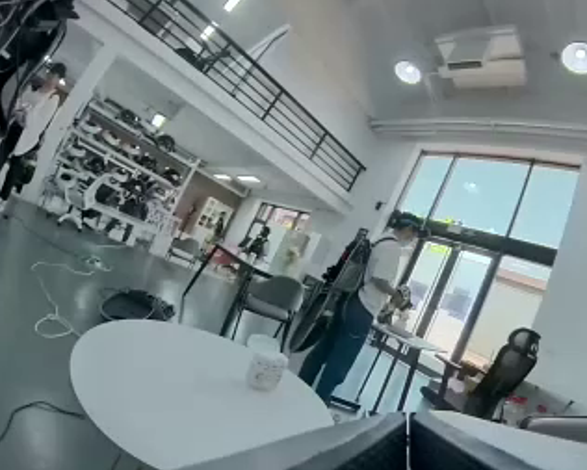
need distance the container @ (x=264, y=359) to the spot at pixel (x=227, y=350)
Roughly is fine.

About 0.2 m.

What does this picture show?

A tilted view of a bright, high-ceilinged workspace with tables, chairs, shelves of equipment, an upper walkway and a few people, one of them standing near tall glass doors.

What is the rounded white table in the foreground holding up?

A white cup with a pattern on it is on the table.

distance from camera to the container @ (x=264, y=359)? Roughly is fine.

About 0.6 m.

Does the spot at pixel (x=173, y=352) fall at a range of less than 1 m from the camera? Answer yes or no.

Yes.

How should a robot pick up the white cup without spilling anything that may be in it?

Grip its sides gently and keep it upright.

